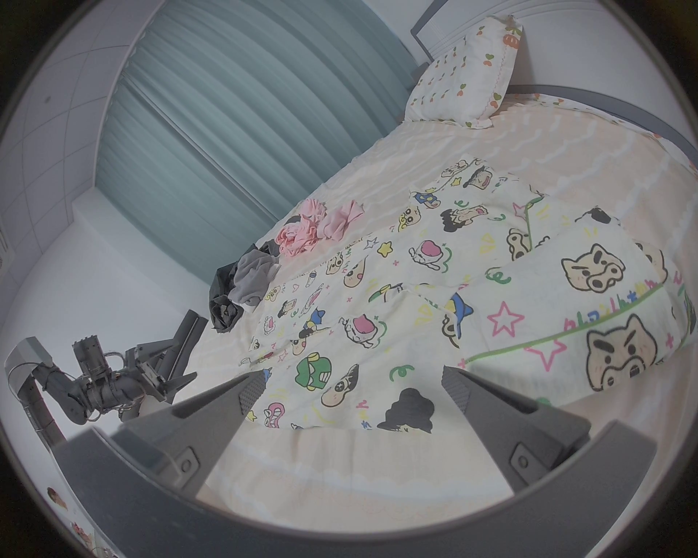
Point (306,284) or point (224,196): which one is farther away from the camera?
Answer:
point (224,196)
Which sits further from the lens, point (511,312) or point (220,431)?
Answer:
point (511,312)
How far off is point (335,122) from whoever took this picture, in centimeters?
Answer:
111.9
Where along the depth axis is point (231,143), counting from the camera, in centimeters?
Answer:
115.8
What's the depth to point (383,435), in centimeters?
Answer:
13.0
